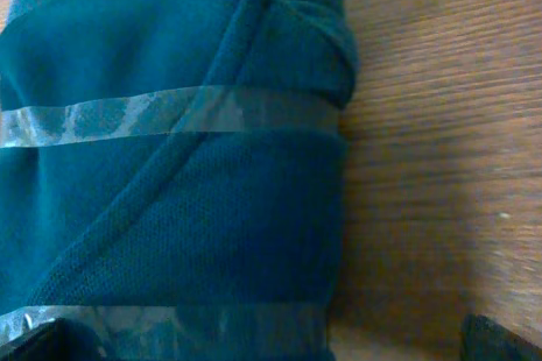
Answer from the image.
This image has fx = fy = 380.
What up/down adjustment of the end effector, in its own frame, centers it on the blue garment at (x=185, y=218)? up 1.2 inches
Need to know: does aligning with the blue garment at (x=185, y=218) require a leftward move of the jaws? yes
